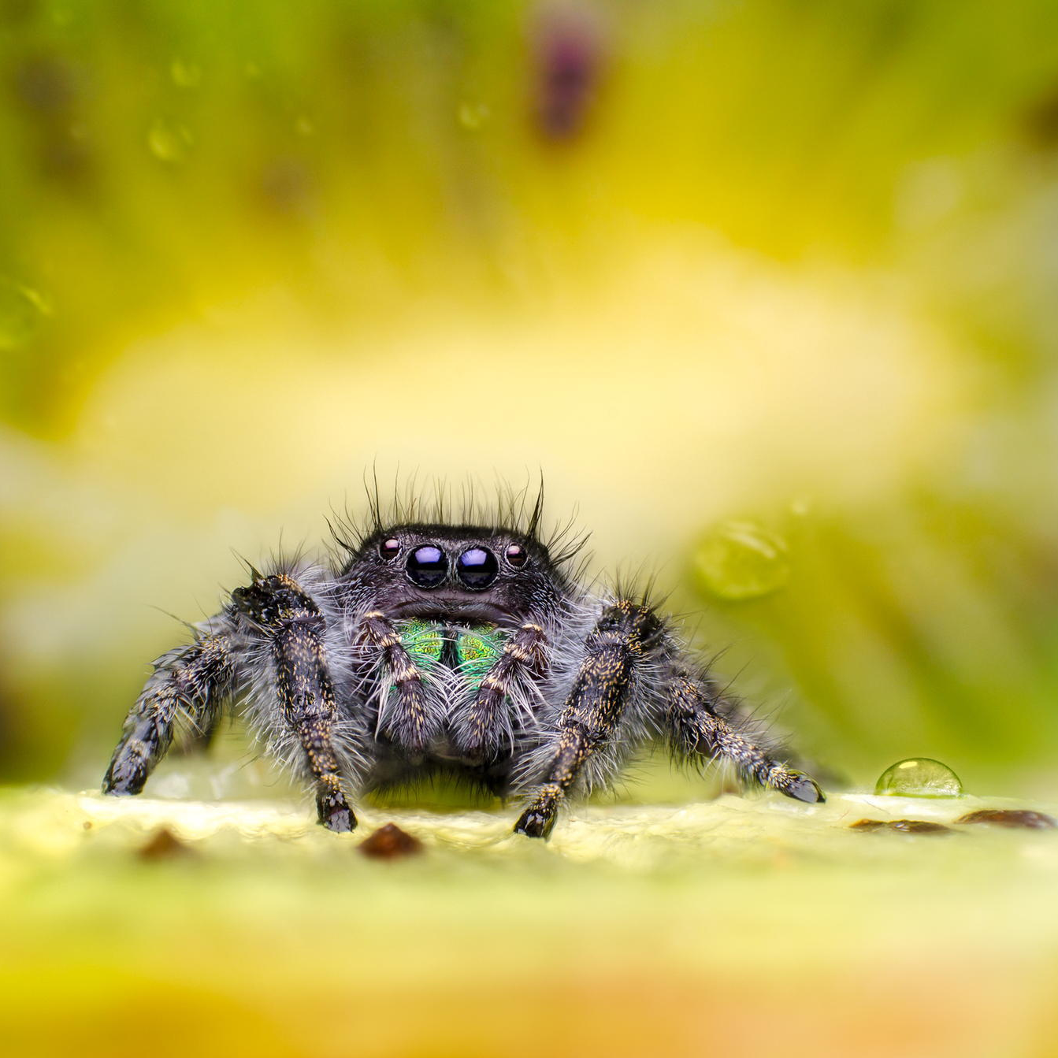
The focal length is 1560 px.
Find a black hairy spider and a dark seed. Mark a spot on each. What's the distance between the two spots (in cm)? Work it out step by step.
Black hairy spider: at (447, 671), depth ≈ 3.1 cm
Dark seed: at (903, 825), depth ≈ 2.5 cm
Offset across the image ≈ 0.7 cm
Depth offset = 3.1 − 2.5 = 0.6 cm
Distance = √(offset across the image² + depth offset²) = √(0.7² + 0.6²) = 0.9 cm
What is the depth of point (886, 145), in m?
0.04
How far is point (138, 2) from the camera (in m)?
0.03
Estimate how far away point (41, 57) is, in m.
0.03
